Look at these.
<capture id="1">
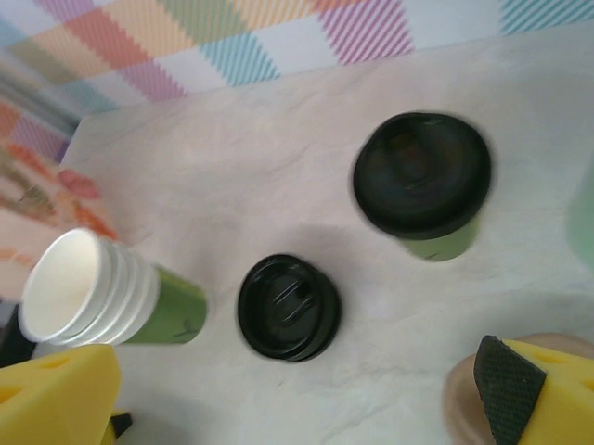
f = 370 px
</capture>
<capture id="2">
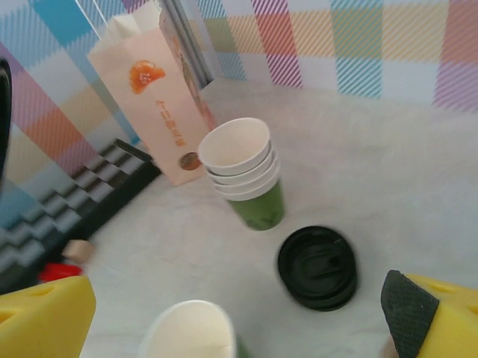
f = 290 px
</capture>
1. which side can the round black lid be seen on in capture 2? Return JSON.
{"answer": "right"}
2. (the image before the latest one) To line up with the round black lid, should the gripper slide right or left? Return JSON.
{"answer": "right"}
